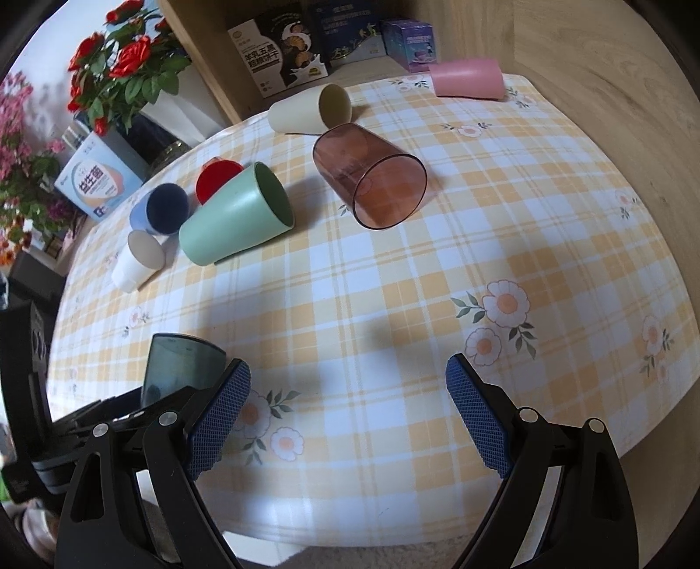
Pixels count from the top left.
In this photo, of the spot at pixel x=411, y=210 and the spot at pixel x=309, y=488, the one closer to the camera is the spot at pixel x=309, y=488.
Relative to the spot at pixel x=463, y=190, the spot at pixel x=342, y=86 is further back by 22.6 centimetres.
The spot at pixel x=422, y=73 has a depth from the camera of 41.7 centimetres.
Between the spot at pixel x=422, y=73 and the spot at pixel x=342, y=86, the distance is 17.5 centimetres.
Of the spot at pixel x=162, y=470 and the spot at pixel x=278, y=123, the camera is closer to the spot at pixel x=162, y=470.
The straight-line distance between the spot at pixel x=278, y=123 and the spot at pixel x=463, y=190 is 26.9 centimetres.
